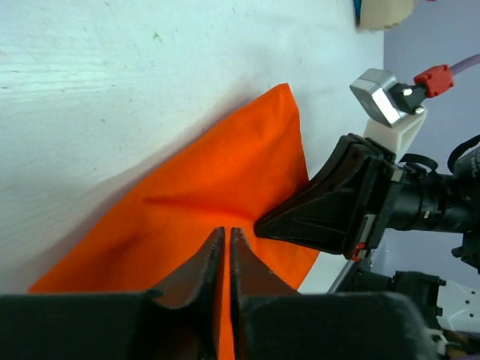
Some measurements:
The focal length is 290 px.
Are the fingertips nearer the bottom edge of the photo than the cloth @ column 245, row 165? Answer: Yes.
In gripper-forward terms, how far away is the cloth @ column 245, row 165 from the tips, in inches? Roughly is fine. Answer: About 3 in, forward only.
